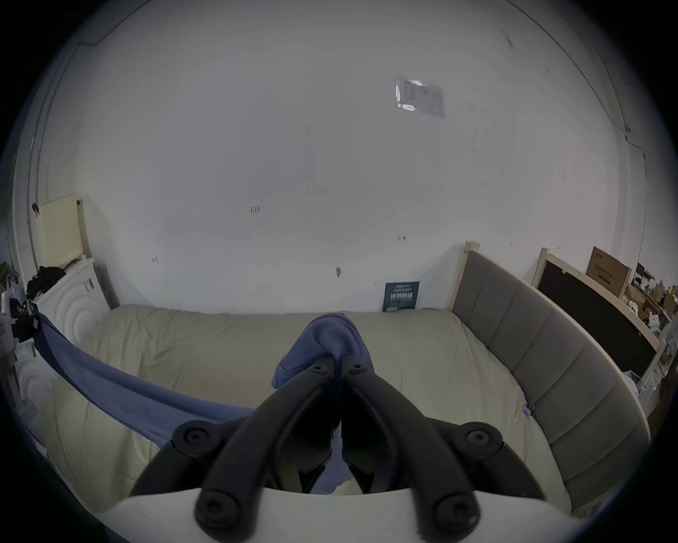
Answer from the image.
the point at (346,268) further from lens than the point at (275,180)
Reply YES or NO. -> YES
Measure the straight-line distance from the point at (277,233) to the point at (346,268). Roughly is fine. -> 33 cm
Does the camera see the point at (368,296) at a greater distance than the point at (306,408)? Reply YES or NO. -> YES
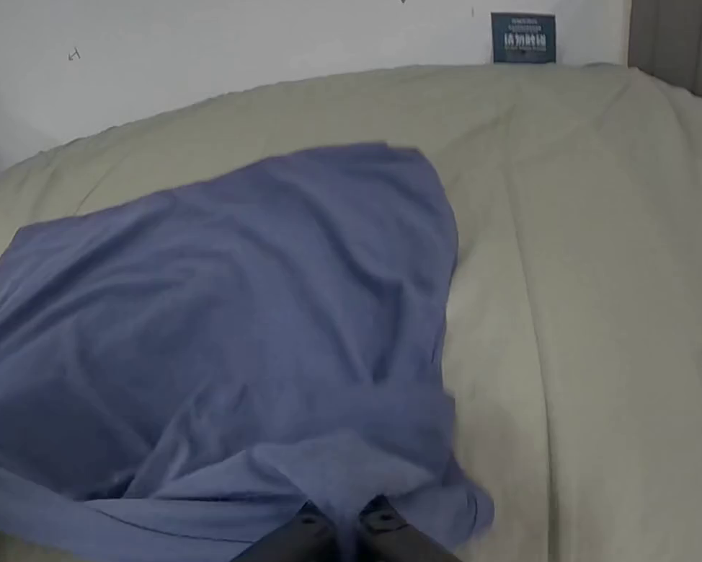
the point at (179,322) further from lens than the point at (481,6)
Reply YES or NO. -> NO
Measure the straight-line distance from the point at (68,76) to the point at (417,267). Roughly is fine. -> 137 cm
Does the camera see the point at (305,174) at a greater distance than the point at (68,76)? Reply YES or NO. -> NO
